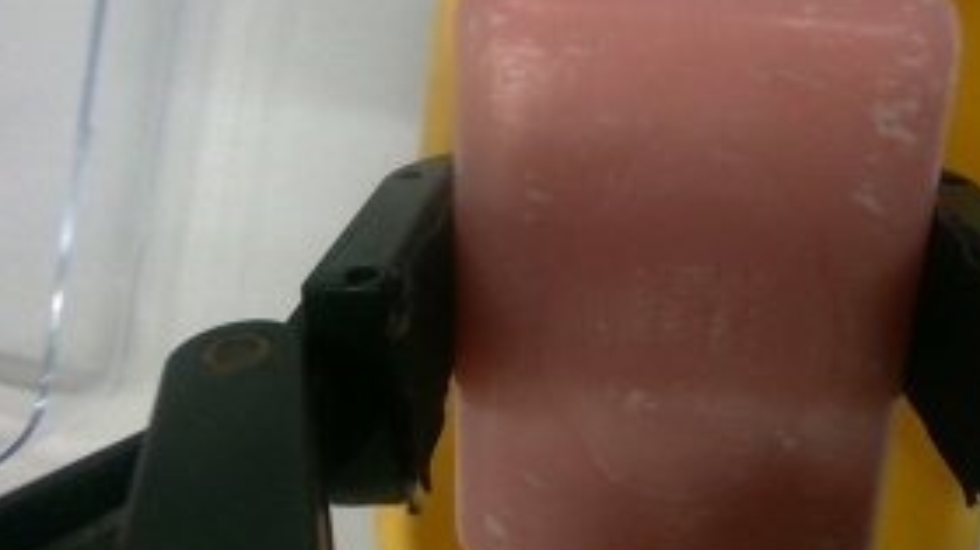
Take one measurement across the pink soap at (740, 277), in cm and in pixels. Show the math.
Actual size ≈ 4.4 cm
Opposite edges: (458, 268), (916, 284)
Size in the image = √((916 − 458)² + (284 − 268)²) = 458 px
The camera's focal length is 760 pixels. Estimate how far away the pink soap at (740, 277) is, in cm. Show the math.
Distance from the camera = focal length × actual size ÷ size in the image = 760 × 4.4 ÷ 458 = 7.3 cm
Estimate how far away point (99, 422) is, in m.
0.16
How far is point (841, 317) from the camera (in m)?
0.07
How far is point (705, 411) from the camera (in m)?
0.07
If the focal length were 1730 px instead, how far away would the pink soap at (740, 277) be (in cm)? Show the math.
Distance from the camera = focal length × actual size ÷ size in the image = 1730 × 4.4 ÷ 458 = 16.6 cm
